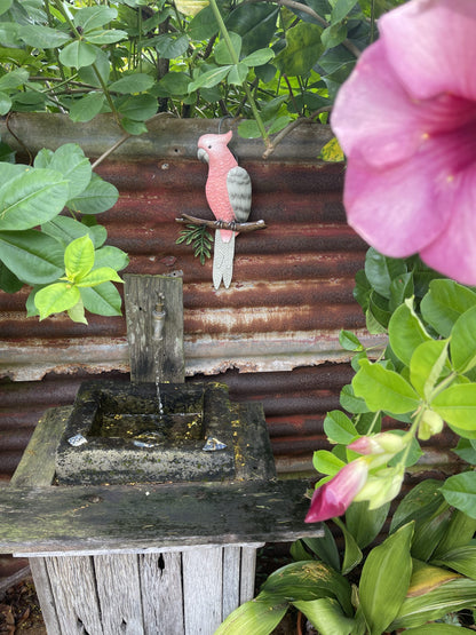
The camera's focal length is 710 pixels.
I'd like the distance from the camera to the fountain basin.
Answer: 1.48 meters
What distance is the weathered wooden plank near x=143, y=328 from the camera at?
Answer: 1.52 meters
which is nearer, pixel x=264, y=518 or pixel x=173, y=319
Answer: Pixel x=264, y=518
